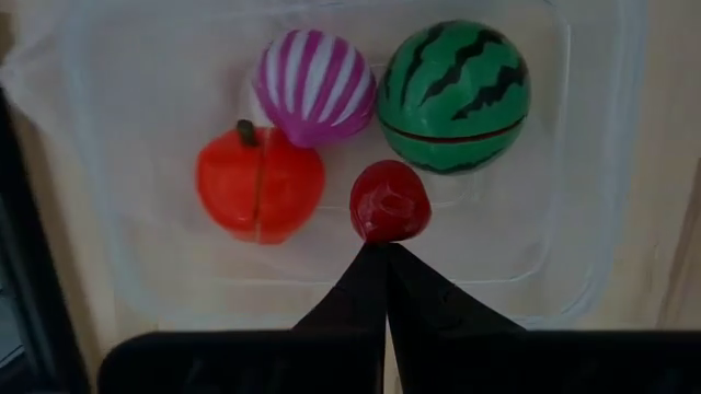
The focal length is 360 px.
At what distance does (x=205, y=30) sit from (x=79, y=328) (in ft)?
0.747

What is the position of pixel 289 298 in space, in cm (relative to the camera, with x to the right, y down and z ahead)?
(-4.0, 6.2, 22.5)

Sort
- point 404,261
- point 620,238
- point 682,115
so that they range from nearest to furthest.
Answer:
point 404,261 → point 682,115 → point 620,238

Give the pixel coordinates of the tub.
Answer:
(597, 197)

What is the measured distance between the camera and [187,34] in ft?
0.595

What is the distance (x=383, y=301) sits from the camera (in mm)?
69

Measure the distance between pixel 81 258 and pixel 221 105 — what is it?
147mm

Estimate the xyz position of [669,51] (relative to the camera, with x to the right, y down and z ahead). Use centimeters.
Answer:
(15.1, -7.1, 16.7)

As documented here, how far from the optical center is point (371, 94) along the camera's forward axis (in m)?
0.148

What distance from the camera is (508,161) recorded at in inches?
7.30

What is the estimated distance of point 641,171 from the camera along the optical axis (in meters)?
0.184

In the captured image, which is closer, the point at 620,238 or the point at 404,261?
the point at 404,261

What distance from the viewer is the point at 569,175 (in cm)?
18.8

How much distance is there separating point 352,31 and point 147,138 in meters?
0.128

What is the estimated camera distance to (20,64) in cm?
19.6

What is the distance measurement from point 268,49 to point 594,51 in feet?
0.504

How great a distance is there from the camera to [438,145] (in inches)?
5.17

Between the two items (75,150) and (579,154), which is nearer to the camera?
(579,154)
